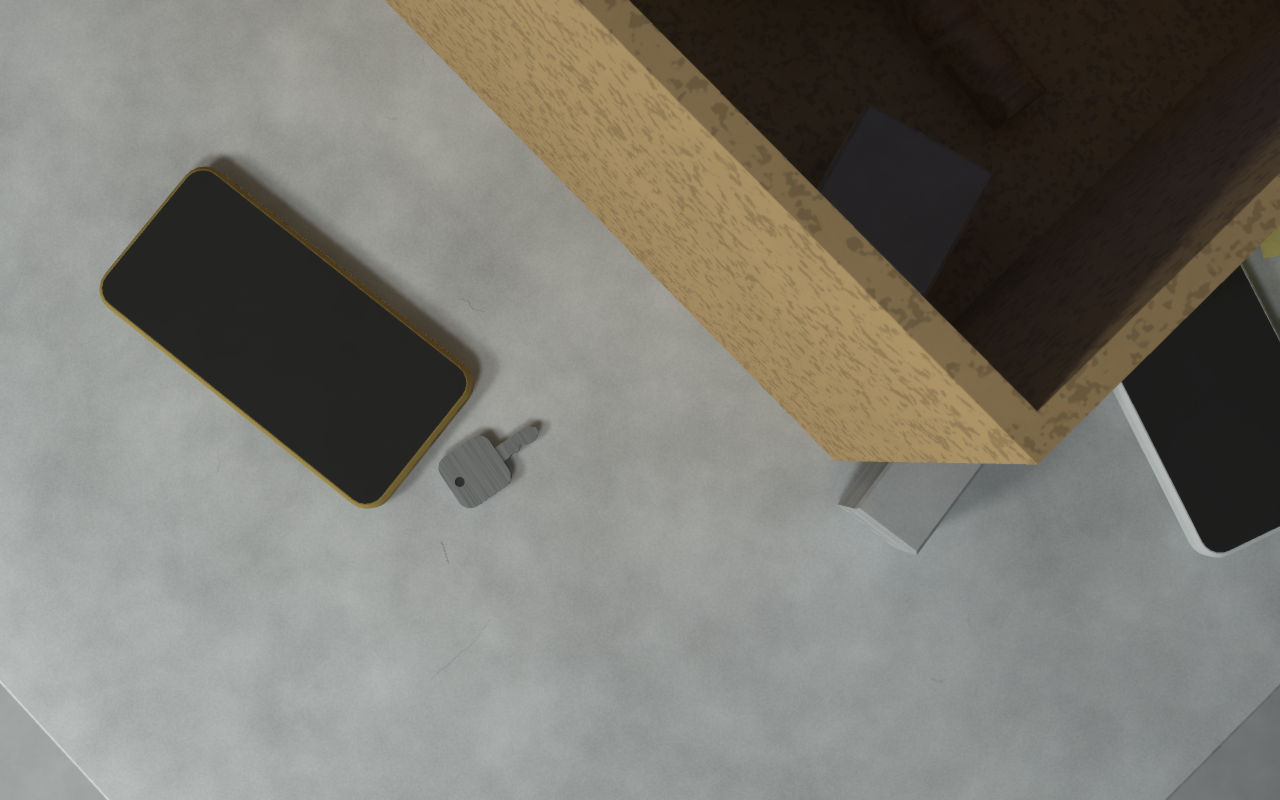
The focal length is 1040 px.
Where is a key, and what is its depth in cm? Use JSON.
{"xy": [482, 466], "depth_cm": 41.9}
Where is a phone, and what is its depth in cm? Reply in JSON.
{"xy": [286, 337], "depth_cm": 41.8}
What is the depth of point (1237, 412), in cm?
41.3
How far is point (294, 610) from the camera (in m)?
0.420
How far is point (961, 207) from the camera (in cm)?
37.1
